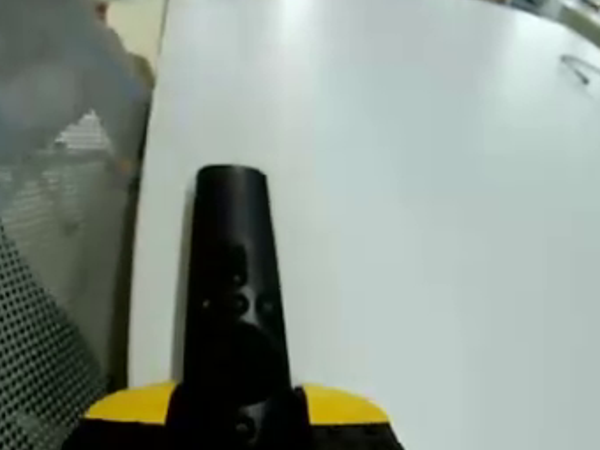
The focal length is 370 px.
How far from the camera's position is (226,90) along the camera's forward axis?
27.8cm

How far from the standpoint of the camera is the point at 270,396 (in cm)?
10.8

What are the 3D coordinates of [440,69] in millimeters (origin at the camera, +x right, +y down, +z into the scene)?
(155, -160, 355)

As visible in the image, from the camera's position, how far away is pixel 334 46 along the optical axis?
36.5cm

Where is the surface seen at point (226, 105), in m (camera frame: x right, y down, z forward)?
(-0.052, -0.088, 0.262)

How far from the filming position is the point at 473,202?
8.38 inches

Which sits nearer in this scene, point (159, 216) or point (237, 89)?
point (159, 216)

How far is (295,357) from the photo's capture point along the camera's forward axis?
14.0 cm

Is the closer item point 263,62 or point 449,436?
point 449,436

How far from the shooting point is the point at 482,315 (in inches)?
6.29

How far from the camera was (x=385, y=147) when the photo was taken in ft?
0.793

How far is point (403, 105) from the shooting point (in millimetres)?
287

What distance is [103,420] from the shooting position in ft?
0.241

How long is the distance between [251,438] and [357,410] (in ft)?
0.104

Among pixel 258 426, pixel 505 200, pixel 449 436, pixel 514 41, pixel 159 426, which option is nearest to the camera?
pixel 159 426

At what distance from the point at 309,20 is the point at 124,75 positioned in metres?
0.286

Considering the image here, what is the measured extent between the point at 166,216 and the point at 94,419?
0.403ft

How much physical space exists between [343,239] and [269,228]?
4.3 cm

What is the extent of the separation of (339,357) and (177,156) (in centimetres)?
15.0

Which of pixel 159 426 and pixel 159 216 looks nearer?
pixel 159 426

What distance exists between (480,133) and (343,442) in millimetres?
267

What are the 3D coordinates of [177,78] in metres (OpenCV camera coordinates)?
(-0.101, -0.125, 0.289)

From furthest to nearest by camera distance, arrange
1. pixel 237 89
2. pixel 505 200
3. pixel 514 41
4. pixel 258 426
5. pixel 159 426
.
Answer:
pixel 514 41 > pixel 237 89 > pixel 505 200 > pixel 258 426 > pixel 159 426
